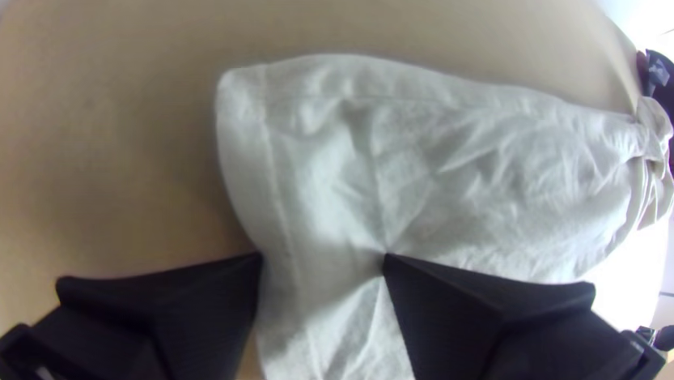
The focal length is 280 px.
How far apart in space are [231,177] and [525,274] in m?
0.17

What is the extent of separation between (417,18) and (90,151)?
0.20 meters

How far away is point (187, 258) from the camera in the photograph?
11.4cm

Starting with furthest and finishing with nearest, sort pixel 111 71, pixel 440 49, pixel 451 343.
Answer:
pixel 440 49
pixel 111 71
pixel 451 343

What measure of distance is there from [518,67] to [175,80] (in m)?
0.22

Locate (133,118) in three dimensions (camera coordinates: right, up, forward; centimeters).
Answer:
(-10.0, 3.5, 10.8)

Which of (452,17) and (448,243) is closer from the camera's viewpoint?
(448,243)

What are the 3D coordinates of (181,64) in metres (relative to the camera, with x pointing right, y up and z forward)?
(-0.077, 0.063, 0.114)

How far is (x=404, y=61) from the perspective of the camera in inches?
5.42

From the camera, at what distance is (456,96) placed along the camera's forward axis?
5.15 inches

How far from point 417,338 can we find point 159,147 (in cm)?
13.4

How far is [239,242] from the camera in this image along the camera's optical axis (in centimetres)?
11.8

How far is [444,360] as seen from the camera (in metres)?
0.06

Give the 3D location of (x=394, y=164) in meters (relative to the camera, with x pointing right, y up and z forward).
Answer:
(0.025, 0.011, 0.121)

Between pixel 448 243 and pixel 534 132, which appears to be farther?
pixel 534 132

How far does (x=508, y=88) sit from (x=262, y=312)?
0.632 ft

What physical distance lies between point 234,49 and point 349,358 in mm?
158

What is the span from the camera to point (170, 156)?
0.370 ft

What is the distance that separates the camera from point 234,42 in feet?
0.39

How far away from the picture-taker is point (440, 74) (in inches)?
5.47

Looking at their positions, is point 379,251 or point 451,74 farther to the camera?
point 451,74

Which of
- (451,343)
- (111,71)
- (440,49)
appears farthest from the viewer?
(440,49)

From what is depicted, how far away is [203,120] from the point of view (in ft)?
0.38
